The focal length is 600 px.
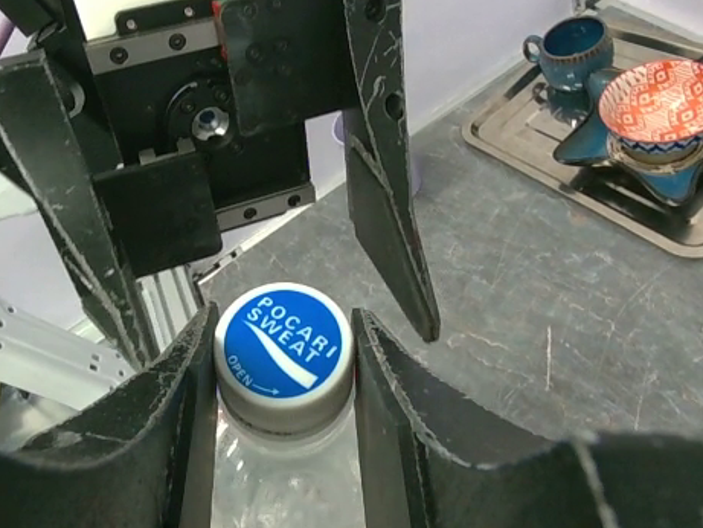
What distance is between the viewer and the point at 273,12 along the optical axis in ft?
0.645

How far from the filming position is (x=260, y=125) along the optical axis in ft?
0.716

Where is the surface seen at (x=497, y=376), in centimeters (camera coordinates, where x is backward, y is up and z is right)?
(-61.1, -11.1, 14.4)

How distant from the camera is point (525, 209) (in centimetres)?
70.8

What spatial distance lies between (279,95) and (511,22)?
775 millimetres

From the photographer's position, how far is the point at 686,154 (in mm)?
632

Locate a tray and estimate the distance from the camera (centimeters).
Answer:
[529,133], 76.9 centimeters

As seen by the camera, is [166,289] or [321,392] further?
[166,289]

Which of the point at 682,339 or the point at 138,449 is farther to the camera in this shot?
the point at 682,339

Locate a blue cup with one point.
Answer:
(569, 49)

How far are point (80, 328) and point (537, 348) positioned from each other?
65.1 cm

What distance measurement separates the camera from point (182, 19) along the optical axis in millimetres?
196

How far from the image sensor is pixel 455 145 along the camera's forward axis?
2.643 feet

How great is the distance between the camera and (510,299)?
65.2 centimetres

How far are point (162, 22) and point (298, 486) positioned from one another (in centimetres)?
15.3

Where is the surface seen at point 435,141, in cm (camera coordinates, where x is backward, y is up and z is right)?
(-82.6, 16.9, 11.4)

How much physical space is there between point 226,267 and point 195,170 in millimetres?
634

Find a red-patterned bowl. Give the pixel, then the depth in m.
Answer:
(667, 103), 0.677 m

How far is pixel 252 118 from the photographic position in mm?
215

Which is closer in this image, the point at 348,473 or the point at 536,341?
the point at 348,473
